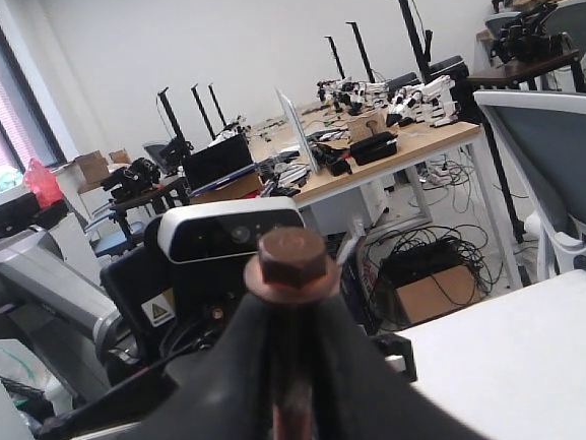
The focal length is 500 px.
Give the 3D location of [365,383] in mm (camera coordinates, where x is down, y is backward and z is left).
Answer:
(25, -80, -11)

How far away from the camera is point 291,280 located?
0.098 m

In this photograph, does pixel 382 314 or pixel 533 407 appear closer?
pixel 533 407

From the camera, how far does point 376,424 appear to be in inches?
2.71

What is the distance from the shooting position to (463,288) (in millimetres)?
2011

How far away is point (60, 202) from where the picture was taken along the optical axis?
338.7 centimetres

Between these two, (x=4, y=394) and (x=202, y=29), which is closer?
(x=4, y=394)

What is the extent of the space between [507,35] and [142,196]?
186.3 centimetres

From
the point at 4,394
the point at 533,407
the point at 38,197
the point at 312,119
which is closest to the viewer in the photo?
the point at 533,407

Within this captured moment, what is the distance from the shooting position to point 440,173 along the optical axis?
3589mm

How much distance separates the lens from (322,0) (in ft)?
14.501

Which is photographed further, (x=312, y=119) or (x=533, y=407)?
(x=312, y=119)

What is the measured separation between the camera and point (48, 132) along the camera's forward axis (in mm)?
4327

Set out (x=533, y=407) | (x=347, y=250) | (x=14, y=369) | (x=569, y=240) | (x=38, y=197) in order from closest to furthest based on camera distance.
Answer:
(x=533, y=407)
(x=569, y=240)
(x=347, y=250)
(x=14, y=369)
(x=38, y=197)

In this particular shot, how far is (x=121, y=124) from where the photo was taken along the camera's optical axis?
186.67 inches

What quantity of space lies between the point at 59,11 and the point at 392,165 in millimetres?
3913

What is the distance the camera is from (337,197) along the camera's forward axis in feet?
10.446

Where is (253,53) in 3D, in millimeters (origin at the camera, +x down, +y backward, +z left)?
(-1554, -4569, 370)

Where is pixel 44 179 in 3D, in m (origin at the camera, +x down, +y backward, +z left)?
(-0.275, -3.345, 1.672)

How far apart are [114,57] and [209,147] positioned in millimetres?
2932

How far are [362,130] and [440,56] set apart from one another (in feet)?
10.401

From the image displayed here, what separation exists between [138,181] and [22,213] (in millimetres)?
1013

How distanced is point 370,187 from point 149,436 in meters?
3.306
